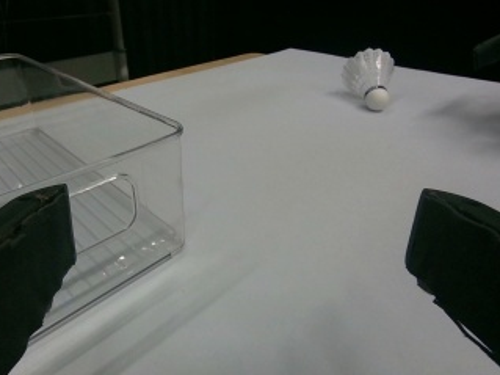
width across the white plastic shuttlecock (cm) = 6.0
